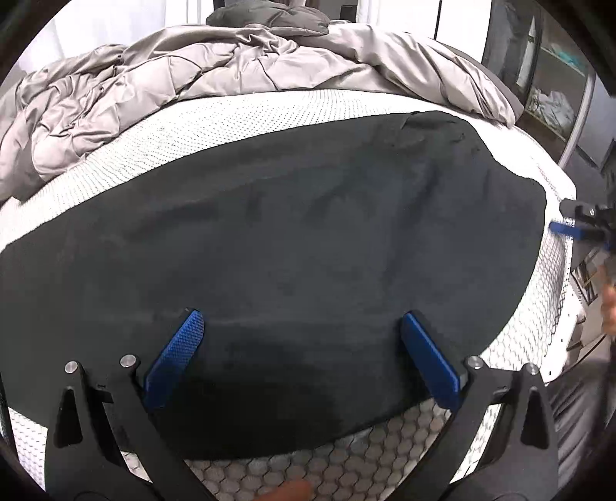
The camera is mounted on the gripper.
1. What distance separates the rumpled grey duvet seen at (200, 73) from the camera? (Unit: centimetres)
41.6 cm
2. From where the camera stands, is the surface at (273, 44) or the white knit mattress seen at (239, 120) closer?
The white knit mattress seen at (239, 120)
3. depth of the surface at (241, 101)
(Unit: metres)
0.405 m
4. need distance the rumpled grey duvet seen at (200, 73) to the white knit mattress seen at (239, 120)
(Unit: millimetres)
254 mm
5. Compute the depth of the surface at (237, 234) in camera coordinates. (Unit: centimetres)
15.8 cm
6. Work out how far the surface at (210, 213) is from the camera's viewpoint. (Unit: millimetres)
162 mm
